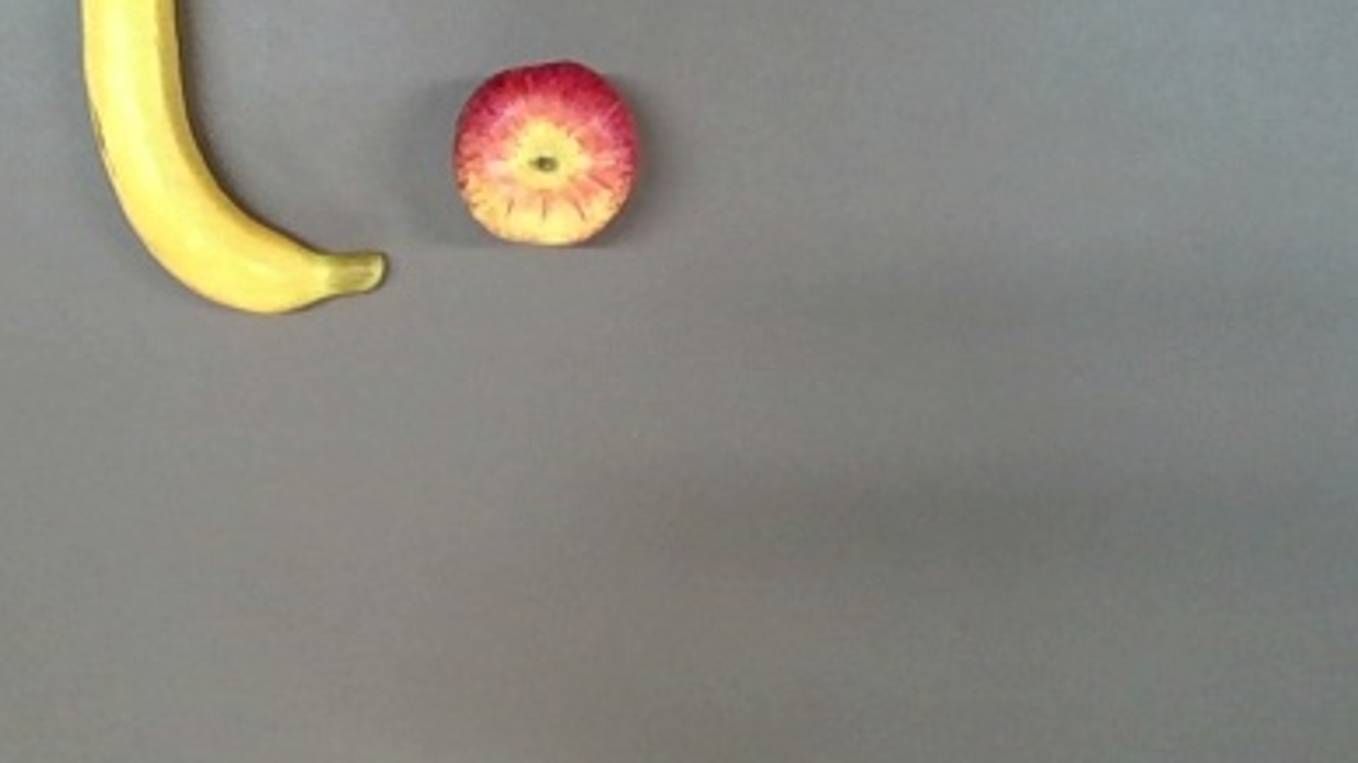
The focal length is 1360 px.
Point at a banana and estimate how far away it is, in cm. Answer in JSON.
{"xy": [194, 225], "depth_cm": 56.7}
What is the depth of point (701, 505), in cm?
61.8
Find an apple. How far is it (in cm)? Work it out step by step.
Pixel: (544, 134)
Endpoints: (456, 152), (638, 152)
Apparent size = 638 − 456 = 182 px
Actual size ≈ 7.1 cm
Depth = focal length × actual size ÷ apparent size = 1360 × 7.1 ÷ 182 = 53.1 cm
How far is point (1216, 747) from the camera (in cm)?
62.8
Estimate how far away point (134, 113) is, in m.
0.557
